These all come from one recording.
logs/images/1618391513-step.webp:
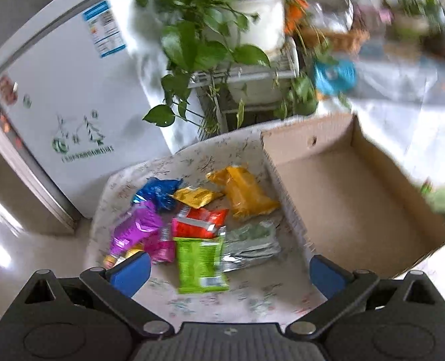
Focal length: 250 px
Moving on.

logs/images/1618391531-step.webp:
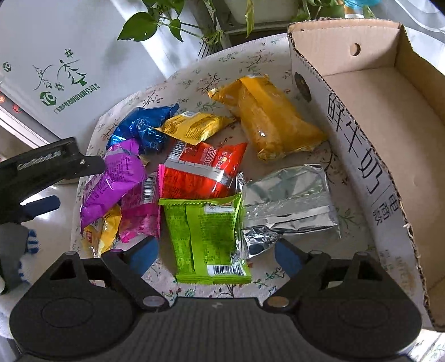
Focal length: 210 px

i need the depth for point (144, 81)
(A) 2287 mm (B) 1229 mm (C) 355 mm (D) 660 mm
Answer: C
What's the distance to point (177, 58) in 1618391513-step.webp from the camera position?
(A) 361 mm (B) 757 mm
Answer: A
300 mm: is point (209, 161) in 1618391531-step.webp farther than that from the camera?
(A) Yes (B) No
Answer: B
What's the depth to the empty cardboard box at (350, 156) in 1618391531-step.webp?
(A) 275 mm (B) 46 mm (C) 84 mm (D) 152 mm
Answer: D
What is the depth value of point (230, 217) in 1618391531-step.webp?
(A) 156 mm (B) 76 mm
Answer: A
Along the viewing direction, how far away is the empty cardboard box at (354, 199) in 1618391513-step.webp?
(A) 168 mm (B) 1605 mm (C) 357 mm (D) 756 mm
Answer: C
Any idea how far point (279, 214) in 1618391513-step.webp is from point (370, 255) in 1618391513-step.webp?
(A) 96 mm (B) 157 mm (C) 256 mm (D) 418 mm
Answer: B
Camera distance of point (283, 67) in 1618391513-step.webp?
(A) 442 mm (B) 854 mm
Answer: A
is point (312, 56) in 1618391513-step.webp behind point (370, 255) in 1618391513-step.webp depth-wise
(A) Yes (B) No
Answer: A
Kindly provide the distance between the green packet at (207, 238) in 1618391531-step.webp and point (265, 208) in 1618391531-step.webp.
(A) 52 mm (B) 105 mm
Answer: A
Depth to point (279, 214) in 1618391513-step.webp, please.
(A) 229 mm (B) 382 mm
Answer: B
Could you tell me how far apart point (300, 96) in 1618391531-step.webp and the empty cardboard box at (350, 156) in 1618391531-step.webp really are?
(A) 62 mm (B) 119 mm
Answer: B
